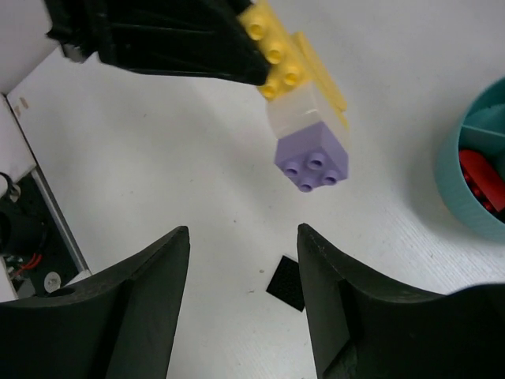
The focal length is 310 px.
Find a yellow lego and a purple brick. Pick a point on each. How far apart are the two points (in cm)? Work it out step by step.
Yellow lego: at (297, 65), depth ≈ 17.1 cm
Purple brick: at (311, 157), depth ≈ 17.0 cm
Difference in the image plane ≈ 5.1 cm
Depth difference = 17.1 - 17.0 = 0.1 cm
Total distance = √(difference in the image plane² + depth difference²) = √(5.1² + 0.1²) = 5.1 cm
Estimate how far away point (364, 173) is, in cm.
36.4
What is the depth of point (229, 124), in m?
0.426
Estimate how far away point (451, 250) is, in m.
0.324
